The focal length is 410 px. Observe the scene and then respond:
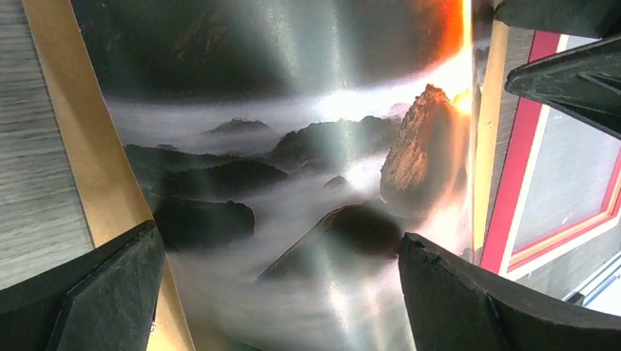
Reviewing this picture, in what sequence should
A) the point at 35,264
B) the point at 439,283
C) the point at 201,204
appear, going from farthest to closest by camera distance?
the point at 35,264 > the point at 201,204 > the point at 439,283

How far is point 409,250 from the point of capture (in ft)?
0.449

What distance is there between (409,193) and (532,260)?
0.357 m

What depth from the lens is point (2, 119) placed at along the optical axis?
0.445 feet

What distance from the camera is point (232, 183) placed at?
127mm

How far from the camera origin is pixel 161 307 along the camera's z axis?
0.627 feet

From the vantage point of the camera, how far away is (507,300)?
0.082 metres

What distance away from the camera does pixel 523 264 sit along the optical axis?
0.426 meters

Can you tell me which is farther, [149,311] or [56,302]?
[149,311]

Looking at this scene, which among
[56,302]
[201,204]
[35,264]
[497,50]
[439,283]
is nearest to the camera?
[56,302]

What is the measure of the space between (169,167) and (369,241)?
0.241 ft

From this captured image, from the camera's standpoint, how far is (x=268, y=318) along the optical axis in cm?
15.3

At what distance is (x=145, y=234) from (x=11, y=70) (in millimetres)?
73

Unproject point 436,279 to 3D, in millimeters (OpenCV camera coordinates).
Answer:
(34, 28, 112)

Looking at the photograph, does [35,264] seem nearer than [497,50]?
Yes

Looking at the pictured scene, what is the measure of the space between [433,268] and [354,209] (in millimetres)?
36

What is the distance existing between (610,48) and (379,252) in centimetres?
17.1

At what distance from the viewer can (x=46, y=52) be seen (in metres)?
0.138

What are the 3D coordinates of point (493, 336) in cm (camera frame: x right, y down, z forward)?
(3.6, 3.1, 8.0)

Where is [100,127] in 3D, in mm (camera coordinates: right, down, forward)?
(-81, -18, 155)

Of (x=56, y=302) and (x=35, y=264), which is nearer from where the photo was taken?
(x=56, y=302)

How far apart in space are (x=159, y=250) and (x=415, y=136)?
96 mm

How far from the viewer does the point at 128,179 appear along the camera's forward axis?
167 mm
